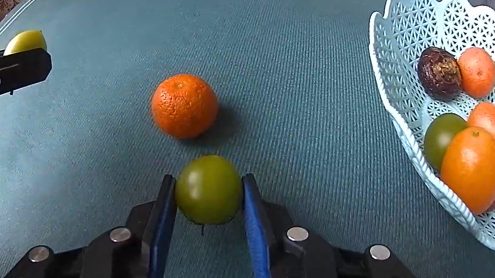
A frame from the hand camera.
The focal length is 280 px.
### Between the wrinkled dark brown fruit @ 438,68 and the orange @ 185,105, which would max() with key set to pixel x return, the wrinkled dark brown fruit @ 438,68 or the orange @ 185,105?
the wrinkled dark brown fruit

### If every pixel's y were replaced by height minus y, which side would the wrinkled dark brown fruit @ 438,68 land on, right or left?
right

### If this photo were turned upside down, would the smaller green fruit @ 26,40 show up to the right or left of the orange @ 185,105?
right

